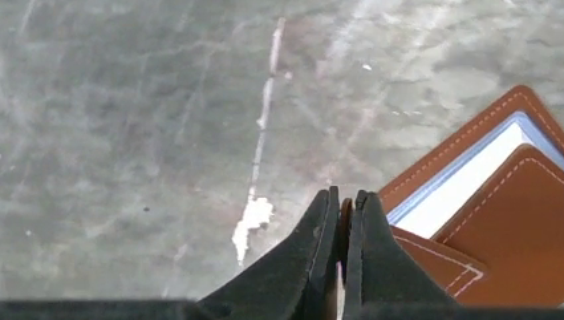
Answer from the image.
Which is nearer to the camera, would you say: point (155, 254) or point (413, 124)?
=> point (413, 124)
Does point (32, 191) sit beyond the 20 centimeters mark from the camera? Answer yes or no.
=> yes
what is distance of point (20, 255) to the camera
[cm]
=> about 33.9 centimeters
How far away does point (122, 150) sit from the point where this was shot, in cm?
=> about 30.2 centimeters
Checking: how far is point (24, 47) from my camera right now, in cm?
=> about 31.7 centimeters
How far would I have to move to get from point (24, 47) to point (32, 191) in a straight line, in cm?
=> about 7.6 centimeters
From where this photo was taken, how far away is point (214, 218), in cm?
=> about 28.6 centimeters
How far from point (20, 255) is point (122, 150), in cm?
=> about 9.1 centimeters
